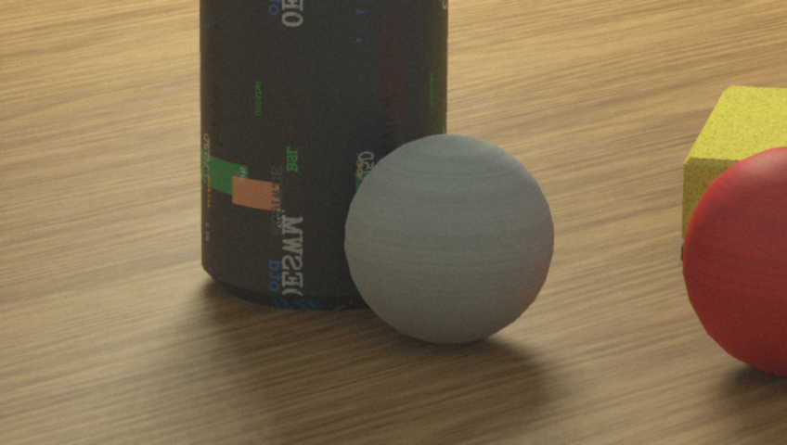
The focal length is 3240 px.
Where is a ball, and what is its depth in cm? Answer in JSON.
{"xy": [449, 238], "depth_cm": 84.8}
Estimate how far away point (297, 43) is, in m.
0.885
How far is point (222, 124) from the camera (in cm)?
90.4
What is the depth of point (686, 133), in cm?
112.3
